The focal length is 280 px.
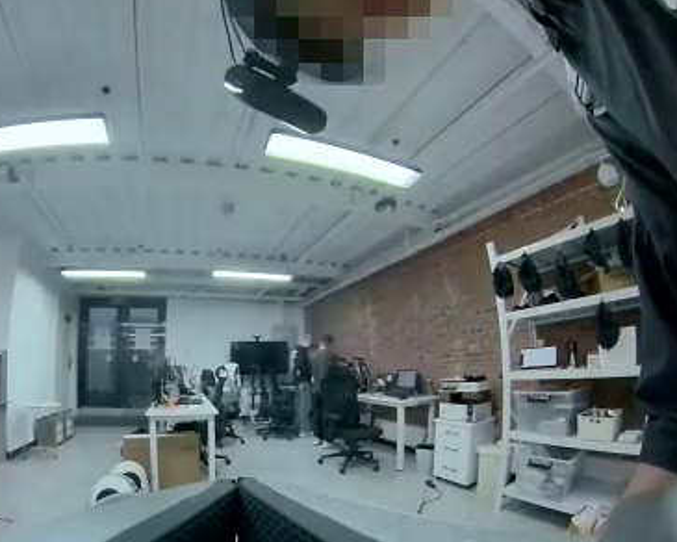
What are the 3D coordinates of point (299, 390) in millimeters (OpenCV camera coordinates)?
(-540, 1876, 4170)

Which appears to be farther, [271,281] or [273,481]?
[271,281]

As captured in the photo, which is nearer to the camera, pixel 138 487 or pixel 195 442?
pixel 138 487

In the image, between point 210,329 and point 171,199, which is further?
point 210,329

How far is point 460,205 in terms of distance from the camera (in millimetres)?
3549

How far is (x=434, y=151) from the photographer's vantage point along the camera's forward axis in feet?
8.653

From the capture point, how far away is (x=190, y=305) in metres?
4.834

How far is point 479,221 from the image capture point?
10.512 ft

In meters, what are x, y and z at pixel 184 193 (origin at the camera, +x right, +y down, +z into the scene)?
(-1.501, -0.864, 2.610)

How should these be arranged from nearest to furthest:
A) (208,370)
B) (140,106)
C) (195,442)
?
(140,106) → (195,442) → (208,370)

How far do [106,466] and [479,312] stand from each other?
438.2cm

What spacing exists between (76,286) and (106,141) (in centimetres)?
431.5

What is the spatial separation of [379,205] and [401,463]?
259.5cm

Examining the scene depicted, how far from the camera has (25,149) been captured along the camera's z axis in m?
1.354

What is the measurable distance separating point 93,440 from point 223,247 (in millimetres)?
3576

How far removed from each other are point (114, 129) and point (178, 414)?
2352mm

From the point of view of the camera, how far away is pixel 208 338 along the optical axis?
4830mm

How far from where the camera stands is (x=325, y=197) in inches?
113.62

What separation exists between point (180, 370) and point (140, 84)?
9.683 ft

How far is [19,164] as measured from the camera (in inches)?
55.66

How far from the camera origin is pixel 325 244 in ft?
13.904

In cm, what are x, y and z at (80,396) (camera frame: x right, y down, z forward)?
(-461.9, 216.8, 330.4)

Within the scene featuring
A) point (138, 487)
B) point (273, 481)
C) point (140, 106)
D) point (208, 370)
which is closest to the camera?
point (138, 487)
